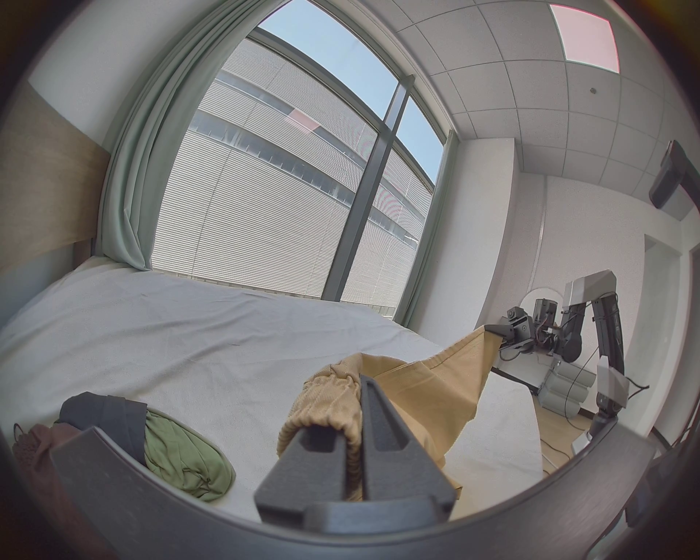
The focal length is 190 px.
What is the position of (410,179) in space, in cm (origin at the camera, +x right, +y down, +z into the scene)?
(68.4, -113.9, 191.6)

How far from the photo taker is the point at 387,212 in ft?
5.762

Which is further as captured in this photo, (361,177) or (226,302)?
(361,177)

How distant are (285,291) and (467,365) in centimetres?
130.6

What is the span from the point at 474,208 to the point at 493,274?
825mm

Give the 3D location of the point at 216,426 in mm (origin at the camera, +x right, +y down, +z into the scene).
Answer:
(-226, 247, 226)

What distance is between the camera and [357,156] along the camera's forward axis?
1.464m

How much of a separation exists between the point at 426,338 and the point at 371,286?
0.936 meters

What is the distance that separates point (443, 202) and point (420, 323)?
4.994 feet

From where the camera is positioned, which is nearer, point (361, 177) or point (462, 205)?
point (361, 177)

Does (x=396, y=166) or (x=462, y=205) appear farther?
(x=462, y=205)

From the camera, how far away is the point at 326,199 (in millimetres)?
1384

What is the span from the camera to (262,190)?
1046mm

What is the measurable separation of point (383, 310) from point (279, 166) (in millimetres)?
1694

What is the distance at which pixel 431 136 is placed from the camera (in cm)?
202.3

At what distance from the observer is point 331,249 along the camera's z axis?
61.50 inches

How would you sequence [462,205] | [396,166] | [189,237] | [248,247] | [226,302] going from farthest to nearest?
1. [462,205]
2. [396,166]
3. [248,247]
4. [189,237]
5. [226,302]

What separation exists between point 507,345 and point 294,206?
4.362 feet

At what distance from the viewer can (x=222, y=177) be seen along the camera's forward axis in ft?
2.813

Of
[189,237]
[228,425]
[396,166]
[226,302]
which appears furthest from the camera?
[396,166]

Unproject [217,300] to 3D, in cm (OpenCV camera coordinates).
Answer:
(-57.3, 8.7, 71.4)

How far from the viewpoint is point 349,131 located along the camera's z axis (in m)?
1.329

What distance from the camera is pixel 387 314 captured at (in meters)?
2.146
